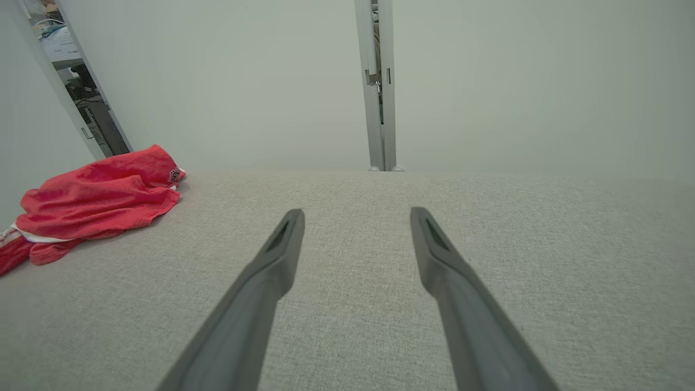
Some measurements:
(1) Which is further off, pixel (212, 83) or the garment @ (98, 200)?
Solution: pixel (212, 83)
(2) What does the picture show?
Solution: Two grey gripper fingers reach over a pale textured surface with a crumpled red fabric item on the left and pale panels behind.
(3) What distance is pixel (579, 372) from the camera at? I need it in cm.
Solution: 17.3
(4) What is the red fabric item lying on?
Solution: The red fabric item is on the pale textured surface.
(5) I want to know how far pixel (436, 180) is from the camera. I need it in cm.
Solution: 41.8
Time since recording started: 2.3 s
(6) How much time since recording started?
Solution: 2.3 s
(7) Range to pixel (484, 184)? I need it in cm.
Solution: 39.4
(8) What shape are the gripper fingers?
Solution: Long and narrow
